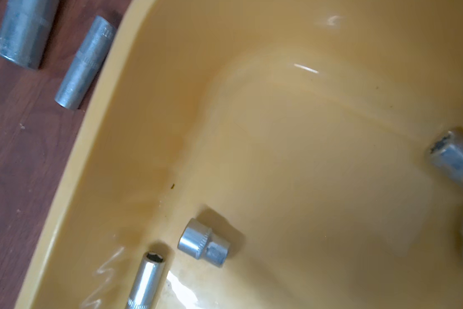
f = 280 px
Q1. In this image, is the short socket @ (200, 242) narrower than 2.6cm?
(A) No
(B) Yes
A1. B

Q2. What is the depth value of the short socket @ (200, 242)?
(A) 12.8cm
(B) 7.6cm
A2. A

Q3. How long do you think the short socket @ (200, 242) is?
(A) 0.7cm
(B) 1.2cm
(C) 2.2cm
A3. C

